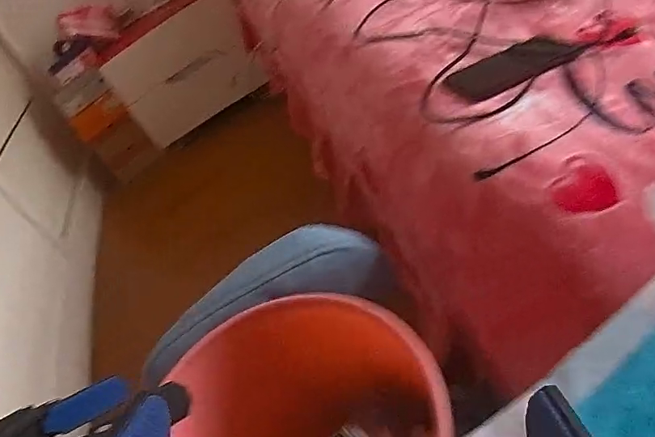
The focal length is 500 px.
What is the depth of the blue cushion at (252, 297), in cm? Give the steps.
Actual size ≈ 19.8 cm
Edge pixels: (171, 328), (380, 249)
Apparent size = √((380 - 171)² + (328 - 249)²) = 223 px
Depth = focal length · actual size / apparent size = 500 · 19.8 / 223 = 44.4 cm
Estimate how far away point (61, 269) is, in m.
1.318
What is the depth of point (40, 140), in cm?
155.7
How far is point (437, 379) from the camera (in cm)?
25.2
